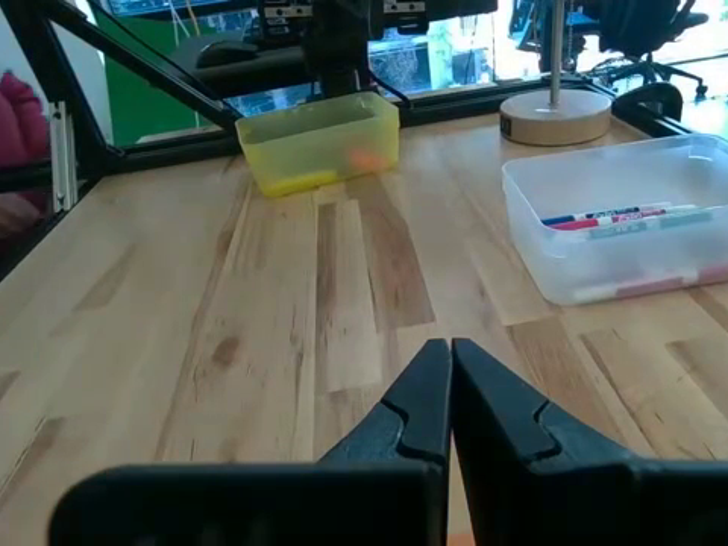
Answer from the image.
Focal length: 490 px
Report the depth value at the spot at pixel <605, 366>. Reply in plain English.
Roughly 0.288 m.
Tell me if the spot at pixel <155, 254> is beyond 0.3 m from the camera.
yes
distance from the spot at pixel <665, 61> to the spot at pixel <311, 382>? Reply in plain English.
About 4.021 m.
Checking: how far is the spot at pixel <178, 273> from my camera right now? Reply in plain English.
Somewhere near 0.470 m.
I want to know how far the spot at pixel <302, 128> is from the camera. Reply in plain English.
That's 0.667 m.
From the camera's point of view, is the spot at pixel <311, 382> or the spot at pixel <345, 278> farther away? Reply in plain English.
The spot at pixel <345, 278> is the more distant one.
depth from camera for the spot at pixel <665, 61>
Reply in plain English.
It's about 3.297 m away.
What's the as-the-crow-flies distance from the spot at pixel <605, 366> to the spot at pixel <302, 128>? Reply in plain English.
About 0.510 m.
